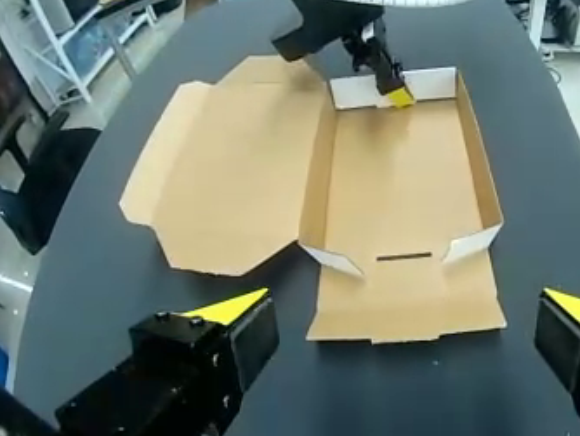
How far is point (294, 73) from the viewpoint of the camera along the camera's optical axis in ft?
1.258

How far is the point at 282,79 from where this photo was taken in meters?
0.382

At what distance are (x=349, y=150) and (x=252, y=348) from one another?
29.6 cm

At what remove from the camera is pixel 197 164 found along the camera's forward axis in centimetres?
34.2

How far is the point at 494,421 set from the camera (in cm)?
19.6

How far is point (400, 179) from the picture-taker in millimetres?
328

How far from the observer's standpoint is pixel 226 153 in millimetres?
342

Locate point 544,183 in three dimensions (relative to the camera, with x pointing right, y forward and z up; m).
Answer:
(0.227, 0.270, 0.027)

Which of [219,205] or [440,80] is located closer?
[219,205]

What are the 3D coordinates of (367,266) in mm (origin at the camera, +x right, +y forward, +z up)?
(62, 293, -40)

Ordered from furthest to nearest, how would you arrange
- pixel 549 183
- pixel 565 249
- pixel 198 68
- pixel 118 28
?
pixel 118 28, pixel 198 68, pixel 549 183, pixel 565 249

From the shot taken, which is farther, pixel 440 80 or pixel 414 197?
pixel 440 80

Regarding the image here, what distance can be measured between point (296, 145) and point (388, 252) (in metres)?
0.128

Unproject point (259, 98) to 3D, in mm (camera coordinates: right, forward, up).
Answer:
(-36, 373, 123)

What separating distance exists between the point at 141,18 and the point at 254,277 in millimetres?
3486

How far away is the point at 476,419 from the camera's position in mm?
202

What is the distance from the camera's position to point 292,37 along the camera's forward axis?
0.310 metres

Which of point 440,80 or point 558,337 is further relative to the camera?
point 440,80

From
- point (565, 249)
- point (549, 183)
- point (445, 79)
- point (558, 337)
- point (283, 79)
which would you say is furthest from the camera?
point (283, 79)

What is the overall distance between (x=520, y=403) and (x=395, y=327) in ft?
0.353

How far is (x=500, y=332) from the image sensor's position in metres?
0.226

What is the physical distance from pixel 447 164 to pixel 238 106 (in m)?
0.221

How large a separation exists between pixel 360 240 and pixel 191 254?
14.3 cm
